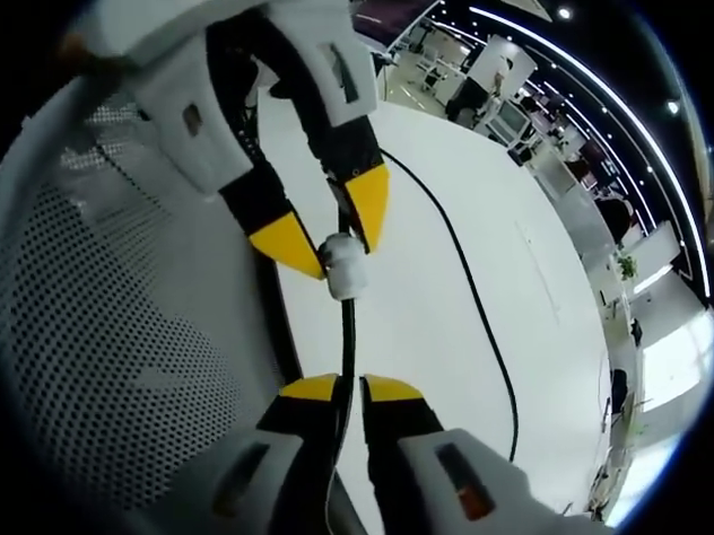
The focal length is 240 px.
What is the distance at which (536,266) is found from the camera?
0.47 m

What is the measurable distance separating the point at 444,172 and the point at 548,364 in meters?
0.48

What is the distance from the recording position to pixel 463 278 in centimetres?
34.4

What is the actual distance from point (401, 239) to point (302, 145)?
0.741 ft

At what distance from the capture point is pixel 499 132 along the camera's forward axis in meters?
2.34

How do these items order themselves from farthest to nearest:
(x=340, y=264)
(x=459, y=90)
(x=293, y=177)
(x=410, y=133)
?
(x=459, y=90)
(x=410, y=133)
(x=293, y=177)
(x=340, y=264)

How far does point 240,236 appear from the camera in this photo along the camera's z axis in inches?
9.73

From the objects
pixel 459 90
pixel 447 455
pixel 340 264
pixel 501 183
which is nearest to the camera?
pixel 447 455

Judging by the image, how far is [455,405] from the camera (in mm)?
244

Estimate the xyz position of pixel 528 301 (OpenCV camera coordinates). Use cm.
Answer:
(34.8, 6.8, 39.1)

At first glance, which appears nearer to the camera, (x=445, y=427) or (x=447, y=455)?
(x=447, y=455)

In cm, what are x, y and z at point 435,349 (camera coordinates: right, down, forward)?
(9.7, 10.0, 27.1)

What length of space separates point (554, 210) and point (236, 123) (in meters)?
1.24

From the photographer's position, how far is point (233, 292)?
0.22 m

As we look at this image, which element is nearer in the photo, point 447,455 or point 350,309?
point 447,455

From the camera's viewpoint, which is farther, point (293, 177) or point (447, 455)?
point (293, 177)

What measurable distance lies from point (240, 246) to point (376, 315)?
0.17 meters

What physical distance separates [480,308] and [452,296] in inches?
2.34

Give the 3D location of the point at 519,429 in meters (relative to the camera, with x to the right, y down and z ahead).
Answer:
(0.269, 0.266, 0.256)

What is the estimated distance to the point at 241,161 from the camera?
0.230ft

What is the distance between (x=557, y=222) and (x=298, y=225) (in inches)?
43.89

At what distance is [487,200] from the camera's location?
0.50 meters

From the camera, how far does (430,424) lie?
6.4 centimetres
